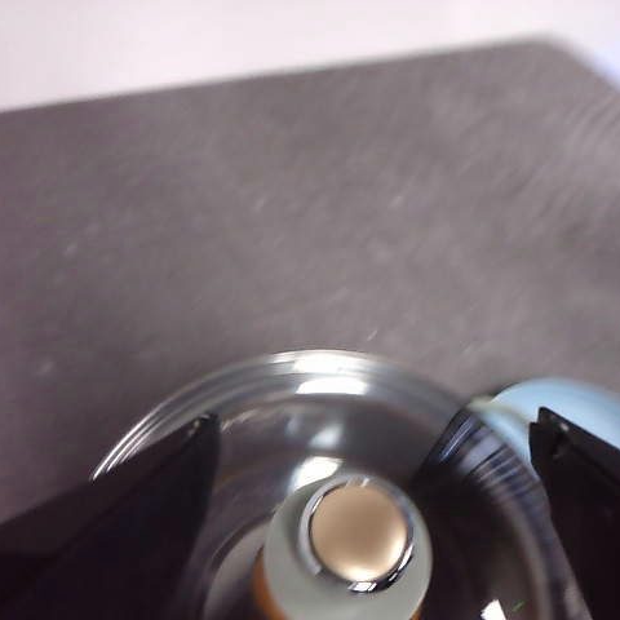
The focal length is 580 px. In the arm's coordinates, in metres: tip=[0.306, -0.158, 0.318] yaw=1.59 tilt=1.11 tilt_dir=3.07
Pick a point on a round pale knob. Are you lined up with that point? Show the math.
Round pale knob: pixel (359, 535)
Spot straight below the gripper: (321, 596)
Offset right in the picture ~ 0.012 m
Offset up in the picture ~ 0.020 m
Picture right, in the arm's axes = (cos(yaw), sin(yaw)) = (cos(1.59), sin(1.59)) = (-0.019, 1.000)
Picture up, in the arm's axes = (-sin(yaw), cos(yaw)) = (-1.000, -0.019)
Move = offset right * picture right + offset up * picture up = 0.012 * (-0.019, 1.000) + 0.020 * (-1.000, -0.019) = (-0.020, 0.012) m
Goal = tip + move = (0.306, -0.158) + (-0.020, 0.012) = (0.286, -0.146) m
Length of the move = sqrt((-0.020)**2 + 0.012**2) = 0.023 m
Lined up (within 0.02 m)? 0.023 >= 0.02, so no
